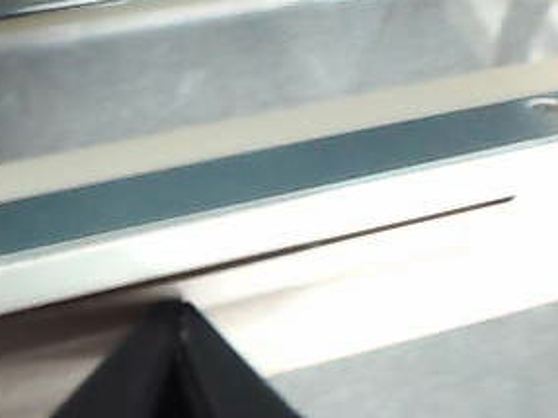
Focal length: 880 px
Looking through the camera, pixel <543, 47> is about 19 cm away.
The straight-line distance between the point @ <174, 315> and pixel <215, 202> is 2 cm.
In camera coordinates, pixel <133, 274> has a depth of 13 cm.
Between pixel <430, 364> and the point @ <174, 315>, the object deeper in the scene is pixel <430, 364>.
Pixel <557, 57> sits 19 cm from the camera.
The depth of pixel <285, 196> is 13 cm.
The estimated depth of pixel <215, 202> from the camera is 13 cm.
